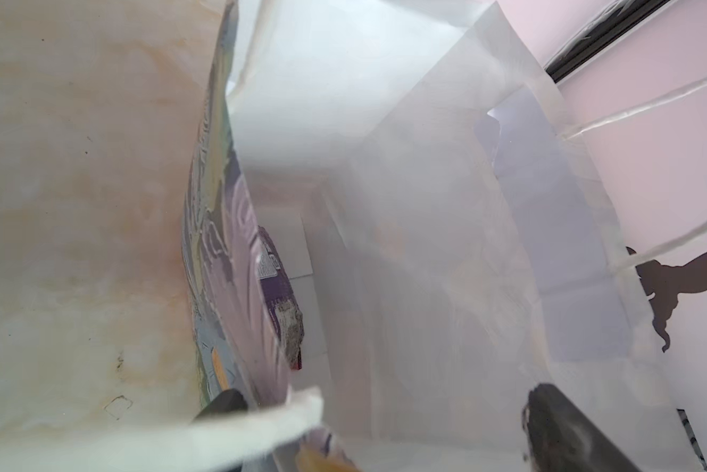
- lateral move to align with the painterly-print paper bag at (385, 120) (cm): right: 0.3
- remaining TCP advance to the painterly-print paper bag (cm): 16.9
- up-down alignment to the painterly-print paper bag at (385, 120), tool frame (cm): up: 3.1
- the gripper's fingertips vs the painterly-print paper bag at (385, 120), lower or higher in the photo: lower
